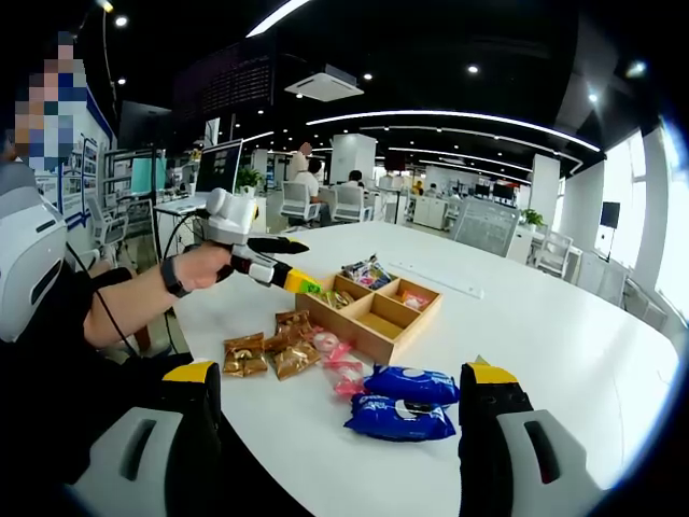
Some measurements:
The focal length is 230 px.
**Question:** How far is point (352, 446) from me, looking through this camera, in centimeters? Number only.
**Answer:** 17.7

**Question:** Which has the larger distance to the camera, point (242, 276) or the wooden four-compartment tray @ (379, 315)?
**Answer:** point (242, 276)

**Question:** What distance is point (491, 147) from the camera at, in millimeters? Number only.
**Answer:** 4480

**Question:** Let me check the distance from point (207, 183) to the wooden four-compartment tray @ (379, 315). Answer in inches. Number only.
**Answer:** 36.8

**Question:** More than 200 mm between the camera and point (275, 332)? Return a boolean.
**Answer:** true

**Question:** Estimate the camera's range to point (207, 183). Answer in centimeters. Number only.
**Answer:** 86.0

